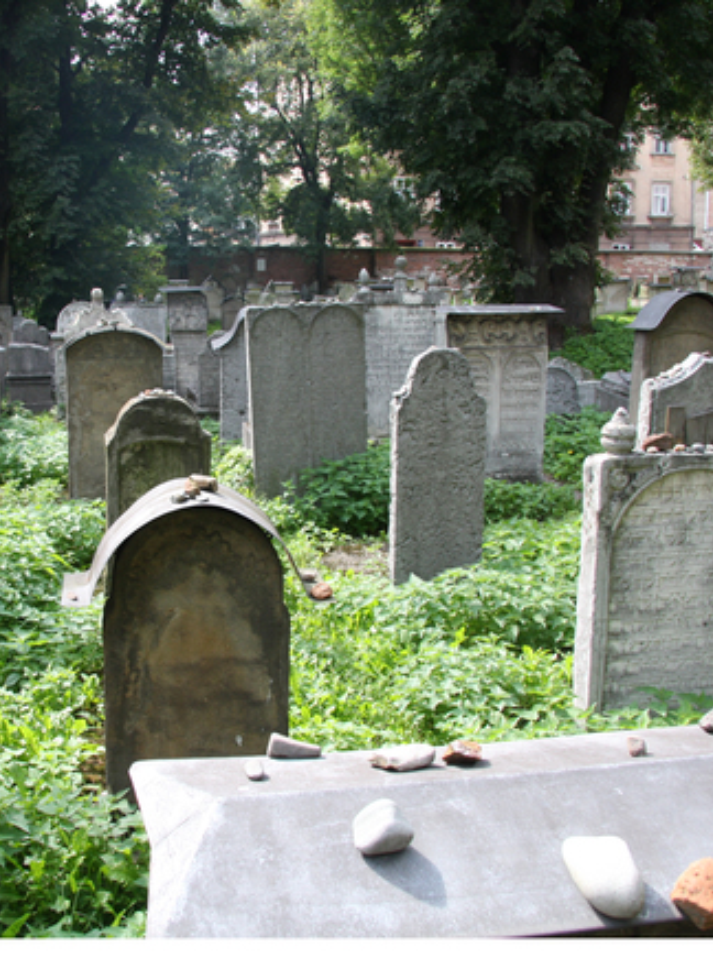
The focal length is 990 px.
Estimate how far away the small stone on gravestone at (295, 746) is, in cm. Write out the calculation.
Edge pixels: (267, 743), (320, 756)
Real size ≈ 14.5 cm
Size in the image = √((320 − 267)² + (756 − 743)²) = 55 px
Distance from the camera = focal length × real size ÷ size in the image = 990 × 14.5 ÷ 55 = 261.0 cm
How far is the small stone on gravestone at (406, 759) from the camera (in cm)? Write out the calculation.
Edge pixels: (369, 762), (435, 754)
Real size ≈ 16.8 cm
Size in the image = √((435 − 369)² + (762 − 754)²) = 66 px
Distance from the camera = focal length × real size ÷ size in the image = 990 × 16.8 ÷ 66 = 252.0 cm
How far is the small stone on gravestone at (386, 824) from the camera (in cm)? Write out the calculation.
Edge pixels: (351, 828), (412, 828)
Real size ≈ 13.2 cm
Size in the image = 412 − 351 = 61 px
Distance from the camera = focal length × real size ÷ size in the image = 990 × 13.2 ÷ 61 = 214.2 cm
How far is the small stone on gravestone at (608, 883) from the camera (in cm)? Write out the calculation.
Edge pixels: (587, 835), (626, 920)
Real size ≈ 19.7 cm
Size in the image = √((626 − 587)² + (920 − 835)²) = 94 px
Distance from the camera = focal length × real size ÷ size in the image = 990 × 19.7 ÷ 94 = 207.5 cm
